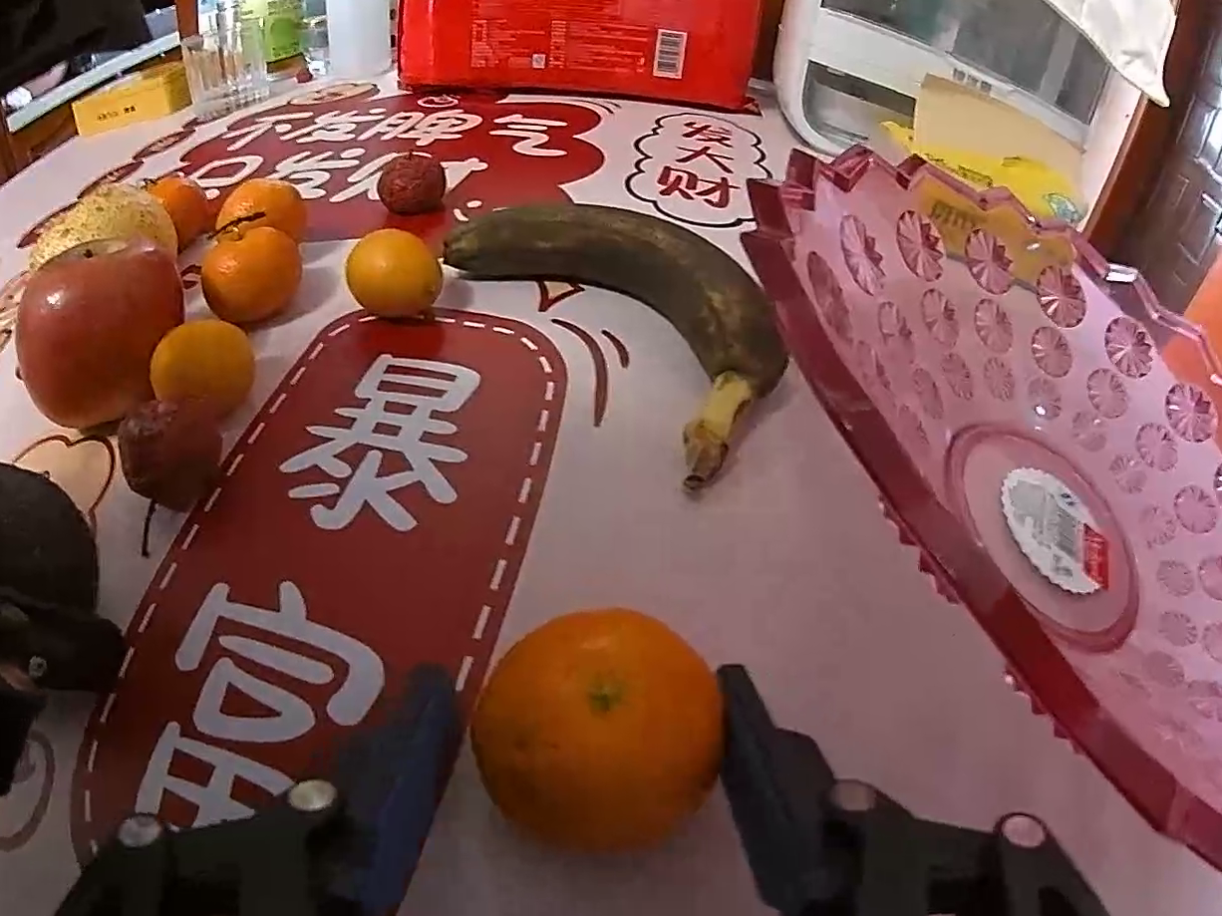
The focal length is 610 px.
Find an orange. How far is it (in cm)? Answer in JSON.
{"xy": [597, 726], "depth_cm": 9.2}
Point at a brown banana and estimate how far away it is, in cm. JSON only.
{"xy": [630, 253], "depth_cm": 20.1}
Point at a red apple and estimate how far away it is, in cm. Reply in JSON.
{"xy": [99, 307], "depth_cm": 13.5}
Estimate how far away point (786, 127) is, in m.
0.409
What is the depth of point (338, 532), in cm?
15.0
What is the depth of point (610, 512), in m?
0.160
